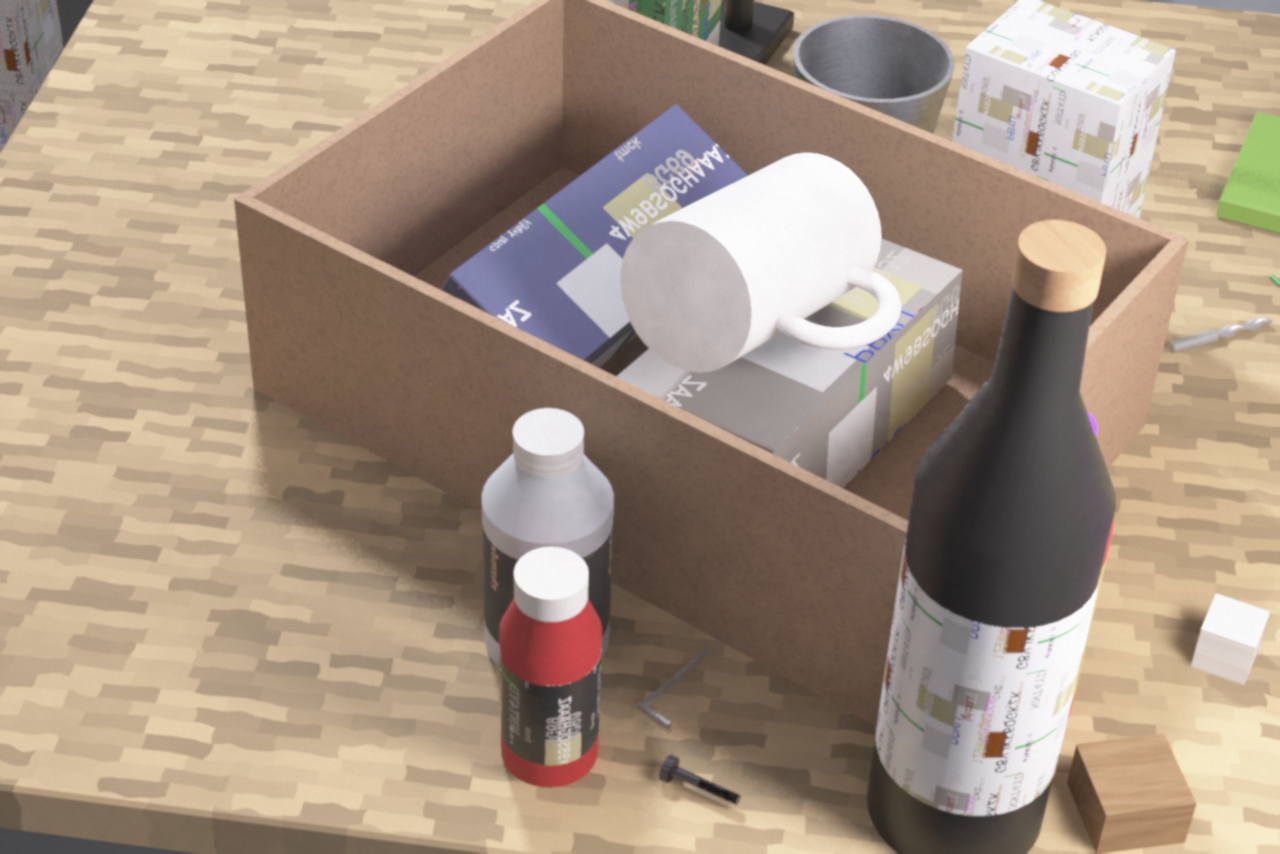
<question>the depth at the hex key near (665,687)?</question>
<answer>It's 1029mm away.</answer>
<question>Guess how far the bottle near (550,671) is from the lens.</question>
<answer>Depth: 939mm.</answer>
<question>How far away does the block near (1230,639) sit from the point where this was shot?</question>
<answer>Maybe 1033mm.</answer>
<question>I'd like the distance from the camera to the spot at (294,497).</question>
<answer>1119mm.</answer>
